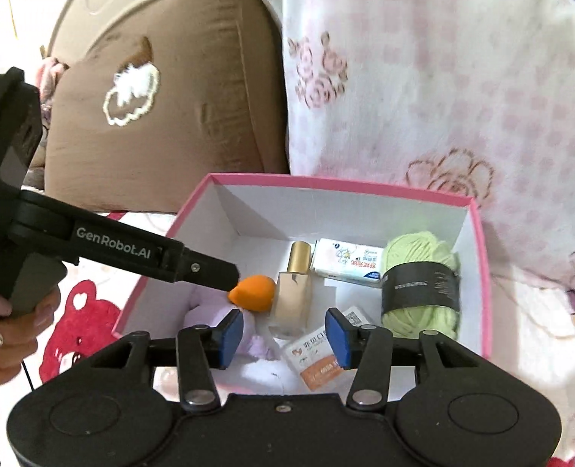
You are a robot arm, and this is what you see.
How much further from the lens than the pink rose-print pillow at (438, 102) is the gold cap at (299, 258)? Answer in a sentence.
Seen from the camera, the gold cap at (299, 258) lies further off than the pink rose-print pillow at (438, 102) by about 10.6 cm.
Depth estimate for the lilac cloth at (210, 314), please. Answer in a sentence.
From the viewpoint of this photo, the lilac cloth at (210, 314) is 27.5 cm away.
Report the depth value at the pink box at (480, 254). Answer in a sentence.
From the lens, the pink box at (480, 254) is about 19.3 cm away.
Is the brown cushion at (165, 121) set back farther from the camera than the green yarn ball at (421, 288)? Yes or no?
yes
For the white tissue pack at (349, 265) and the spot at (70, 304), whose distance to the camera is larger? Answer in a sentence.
Comparing how far the white tissue pack at (349, 265) and the spot at (70, 304) are from the camera, the farther is the spot at (70, 304).
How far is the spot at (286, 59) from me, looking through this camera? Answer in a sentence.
From where the picture was taken, the spot at (286, 59) is about 26.4 cm away.
